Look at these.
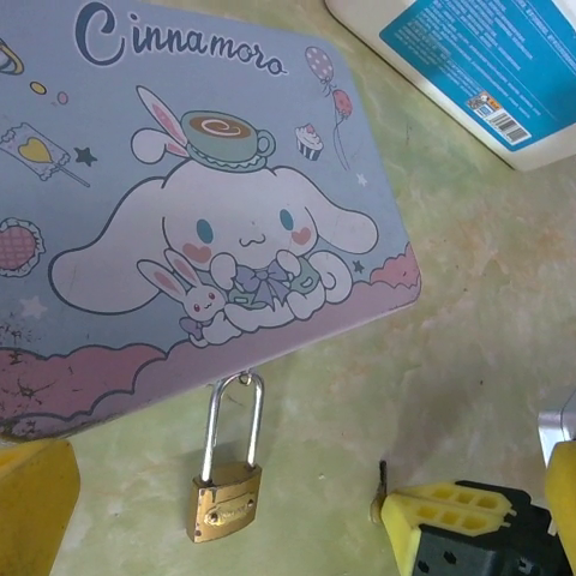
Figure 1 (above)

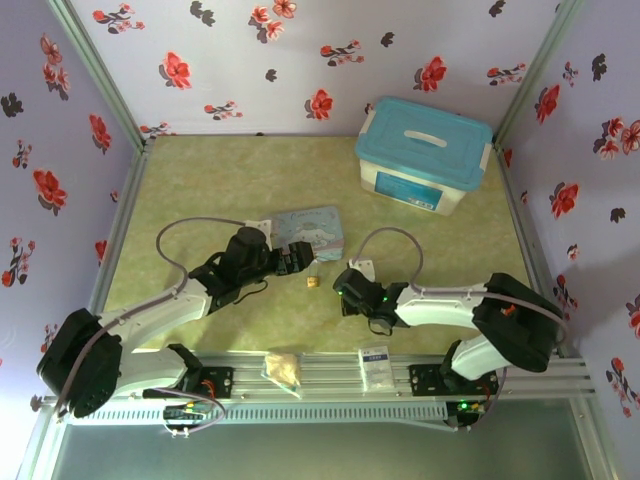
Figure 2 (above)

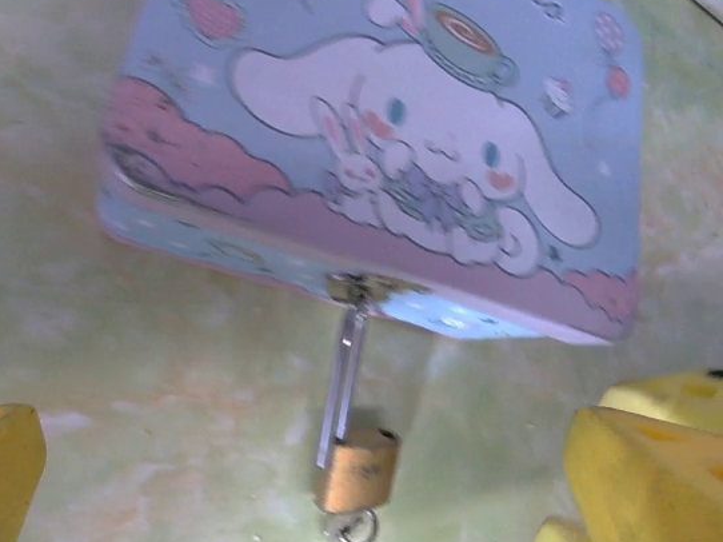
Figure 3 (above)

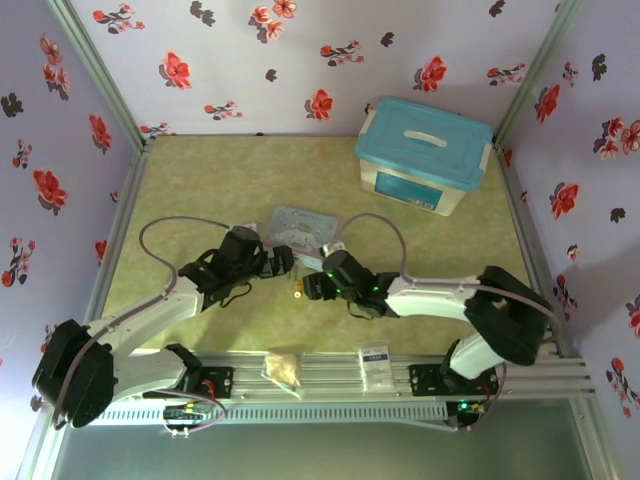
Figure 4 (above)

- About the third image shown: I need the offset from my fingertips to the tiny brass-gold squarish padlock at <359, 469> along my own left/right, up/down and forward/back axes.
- It's 2.0cm to the right, 9.0cm down and 5.3cm forward.
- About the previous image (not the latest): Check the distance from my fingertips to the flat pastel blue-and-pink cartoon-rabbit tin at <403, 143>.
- Around 8.2cm, I'd say.
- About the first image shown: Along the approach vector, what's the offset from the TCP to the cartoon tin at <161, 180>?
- 7.5cm in the pointing direction.
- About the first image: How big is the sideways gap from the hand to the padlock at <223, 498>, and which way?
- Maybe 3.5cm to the left.
